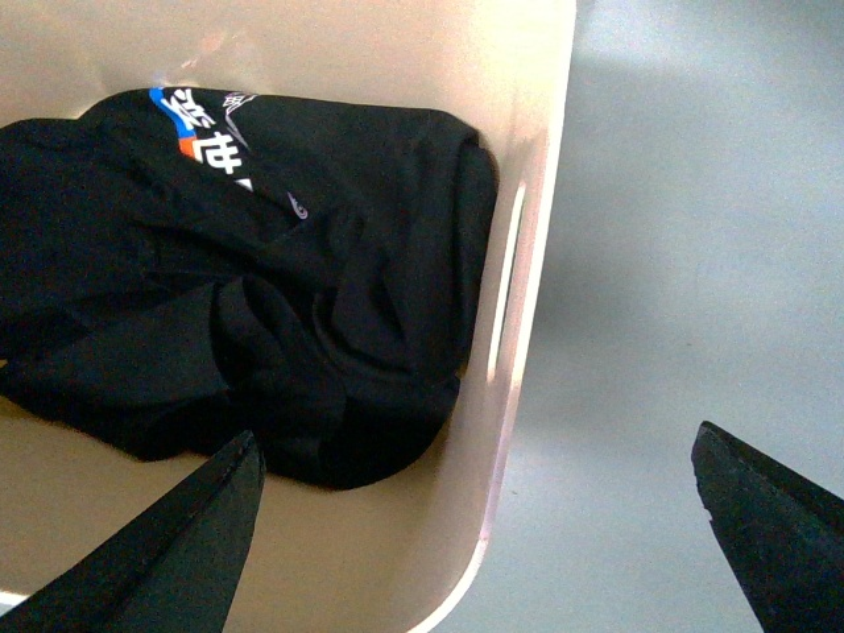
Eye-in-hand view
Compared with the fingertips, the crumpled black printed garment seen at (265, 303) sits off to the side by 107mm left.
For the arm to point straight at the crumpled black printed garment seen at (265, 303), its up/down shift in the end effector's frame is 84mm down.
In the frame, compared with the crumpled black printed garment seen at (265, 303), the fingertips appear lower.
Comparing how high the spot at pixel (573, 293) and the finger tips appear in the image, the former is higher.
